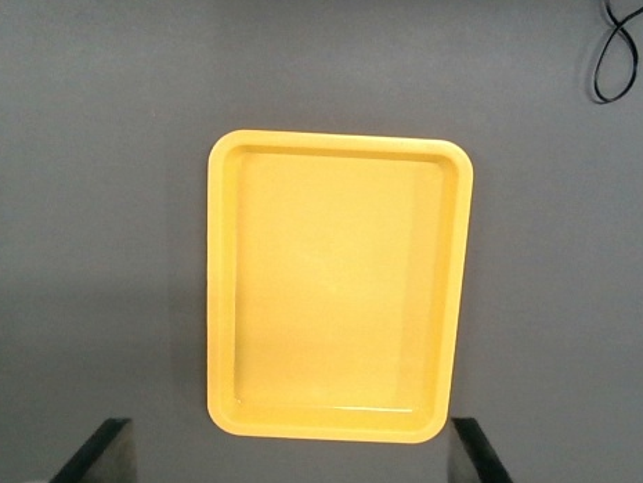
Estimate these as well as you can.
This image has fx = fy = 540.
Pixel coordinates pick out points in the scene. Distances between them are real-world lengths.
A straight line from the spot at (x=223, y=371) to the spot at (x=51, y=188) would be 10.6 in long.
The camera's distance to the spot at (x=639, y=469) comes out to 24.8 in.
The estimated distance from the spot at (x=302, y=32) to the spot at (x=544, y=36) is 9.5 in.
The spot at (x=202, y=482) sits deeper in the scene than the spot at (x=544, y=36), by 4.0 in.
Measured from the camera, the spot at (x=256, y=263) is 22.8 in away.
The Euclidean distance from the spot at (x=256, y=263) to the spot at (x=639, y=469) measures 20.2 in.
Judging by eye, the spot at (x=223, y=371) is 23.1 in from the camera.
